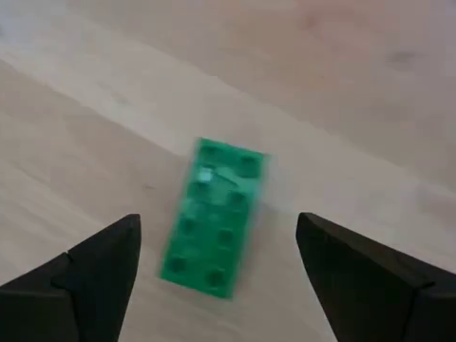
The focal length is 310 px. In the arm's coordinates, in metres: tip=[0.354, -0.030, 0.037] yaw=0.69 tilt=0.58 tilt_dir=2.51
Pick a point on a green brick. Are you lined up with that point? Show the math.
Green brick: at (221, 189)
Spot straight below the gripper: (222, 227)
Gap right in the picture ≈ 0.000 m
Gap up in the picture ≈ 0.017 m
Picture right, in the arm's axes = (cos(yaw), sin(yaw)) = (cos(0.69), sin(0.69)) = (0.771, 0.637)
Picture up, in the arm's axes = (-sin(yaw), cos(yaw)) = (-0.637, 0.771)
Move = gap right × picture right + gap up × picture up = 0.000 × (0.771, 0.637) + 0.017 × (-0.637, 0.771) = (-0.011, 0.013) m
New position = tip + move = (0.354, -0.030) + (-0.011, 0.013) = (0.343, -0.017) m
Length of the move = √((-0.011)² + 0.013²) = 0.017 m
Lined up (within 0.02 m)? 0.017 < 0.02, so yes
